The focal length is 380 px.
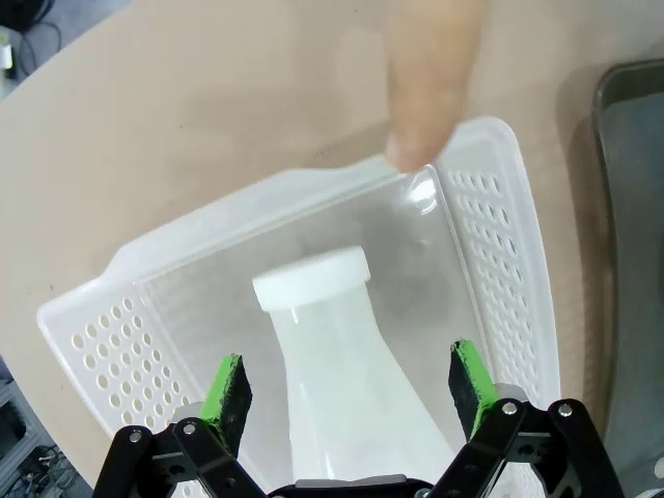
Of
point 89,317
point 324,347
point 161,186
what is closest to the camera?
point 324,347

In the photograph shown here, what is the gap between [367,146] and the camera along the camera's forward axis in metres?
0.180

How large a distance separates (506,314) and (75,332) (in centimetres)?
20.7

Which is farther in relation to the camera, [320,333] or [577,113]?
[577,113]

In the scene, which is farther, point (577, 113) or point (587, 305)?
point (587, 305)

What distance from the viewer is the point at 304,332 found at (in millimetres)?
144

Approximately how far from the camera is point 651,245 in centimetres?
18.0

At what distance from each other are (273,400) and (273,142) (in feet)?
0.507

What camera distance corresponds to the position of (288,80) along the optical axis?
173 millimetres

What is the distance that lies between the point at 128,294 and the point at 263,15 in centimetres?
17.1

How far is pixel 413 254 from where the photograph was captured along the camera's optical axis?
193 millimetres

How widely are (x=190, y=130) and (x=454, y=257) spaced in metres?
0.155

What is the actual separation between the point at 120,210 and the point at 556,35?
0.878 feet

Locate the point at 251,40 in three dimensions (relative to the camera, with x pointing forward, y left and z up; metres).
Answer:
(0.168, 0.041, 0.108)

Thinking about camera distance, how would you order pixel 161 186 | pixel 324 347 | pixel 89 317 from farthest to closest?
1. pixel 161 186
2. pixel 89 317
3. pixel 324 347

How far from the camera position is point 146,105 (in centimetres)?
17.8

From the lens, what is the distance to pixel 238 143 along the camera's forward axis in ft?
0.600

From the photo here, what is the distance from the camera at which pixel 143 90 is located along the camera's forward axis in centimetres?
17.6

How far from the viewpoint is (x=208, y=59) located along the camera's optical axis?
0.171 metres

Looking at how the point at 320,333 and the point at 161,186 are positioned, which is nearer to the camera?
the point at 320,333

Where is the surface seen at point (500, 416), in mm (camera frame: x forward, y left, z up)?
(91, -47, -46)

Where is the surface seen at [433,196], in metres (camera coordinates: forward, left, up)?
(0.183, -0.051, 0.029)

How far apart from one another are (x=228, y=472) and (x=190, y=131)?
16.4 centimetres
